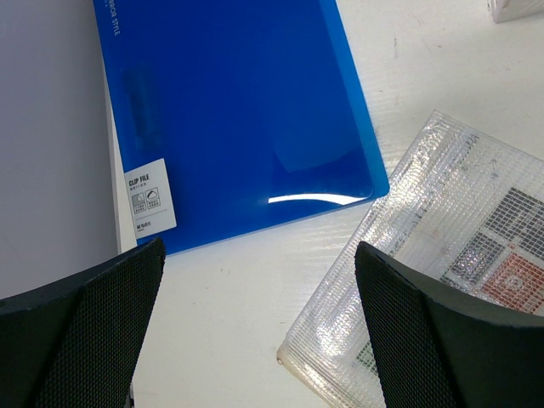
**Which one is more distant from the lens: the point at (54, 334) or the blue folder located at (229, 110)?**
Farther: the blue folder located at (229, 110)

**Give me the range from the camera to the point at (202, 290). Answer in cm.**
32.4 centimeters.

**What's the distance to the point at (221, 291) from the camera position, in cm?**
Approximately 31.6 centimeters.

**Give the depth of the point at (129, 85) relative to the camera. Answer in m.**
Close to 0.351 meters.

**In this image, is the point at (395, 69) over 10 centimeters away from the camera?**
yes

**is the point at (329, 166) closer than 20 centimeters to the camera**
no

